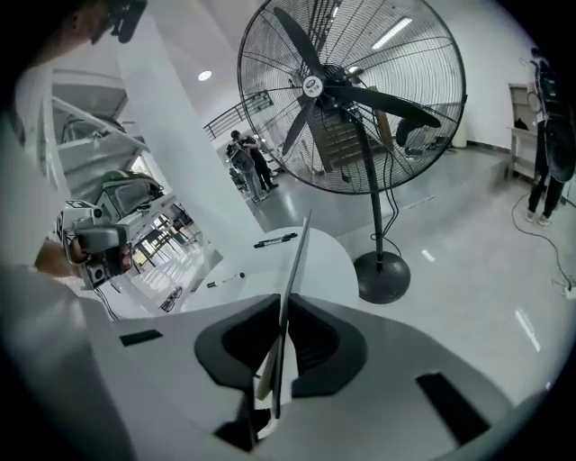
1. Which has the lower depth value, the surface at 273,203 or the surface at 342,112?
A) the surface at 342,112
B) the surface at 273,203
A
2. closer one? the surface at 200,158 / the surface at 223,124
A) the surface at 223,124
B) the surface at 200,158
B
3. From where the camera is, is the surface at 207,155 the more distant one compared to the surface at 187,260?
A) No
B) Yes
A
4. Roughly how far is the surface at 207,155 from the surface at 342,112 in the actual scene?
A) 25.2 inches
B) 14.6 inches
A
5. distance from camera to the surface at 265,251?
A) 16.4 inches
B) 34.9 inches
A
